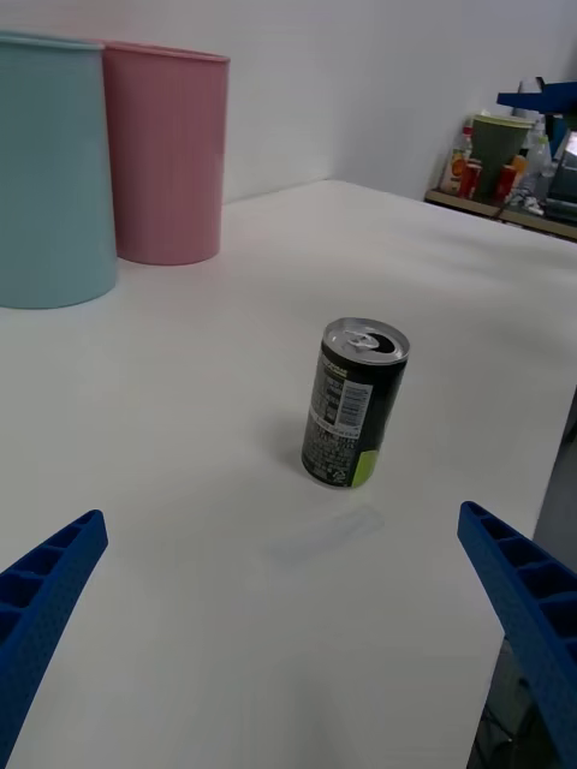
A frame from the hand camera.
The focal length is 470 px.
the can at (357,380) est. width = 4.8 cm
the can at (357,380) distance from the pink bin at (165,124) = 39.7 cm
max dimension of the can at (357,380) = 11.1 cm
